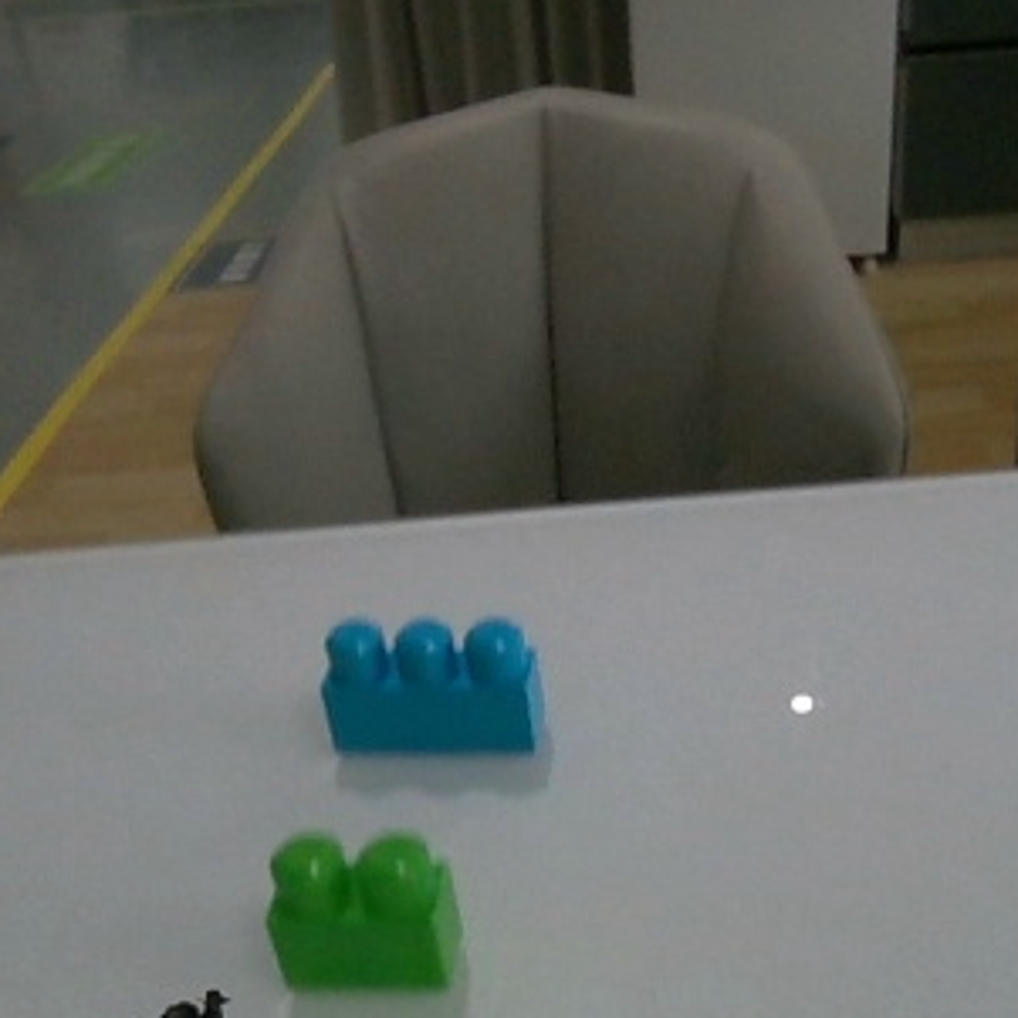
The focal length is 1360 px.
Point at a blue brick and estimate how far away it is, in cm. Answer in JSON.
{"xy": [417, 695], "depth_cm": 59.7}
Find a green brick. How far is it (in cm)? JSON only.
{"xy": [370, 924], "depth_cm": 47.8}
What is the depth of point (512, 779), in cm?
60.0
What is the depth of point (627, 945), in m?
0.517
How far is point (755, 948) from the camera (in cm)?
51.2
